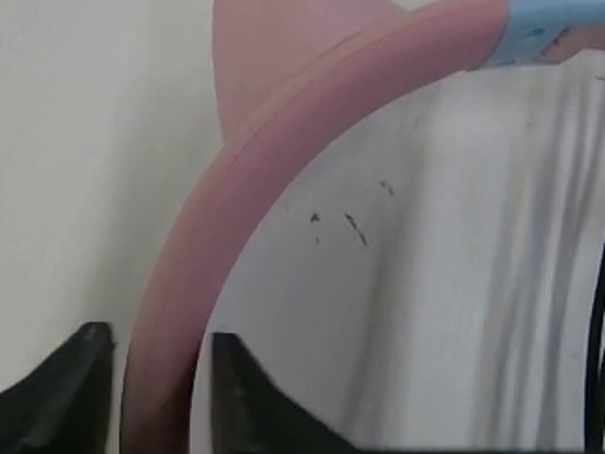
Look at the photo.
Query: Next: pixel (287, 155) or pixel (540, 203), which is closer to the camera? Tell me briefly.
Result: Measured from the camera, the closer of pixel (287, 155) and pixel (540, 203) is pixel (287, 155).
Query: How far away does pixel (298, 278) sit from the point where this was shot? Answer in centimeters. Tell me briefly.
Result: Seen from the camera, pixel (298, 278) lies at a depth of 19.9 cm.
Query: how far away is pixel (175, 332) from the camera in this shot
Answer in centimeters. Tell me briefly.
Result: Pixel (175, 332) appears at a camera distance of 13.5 cm.
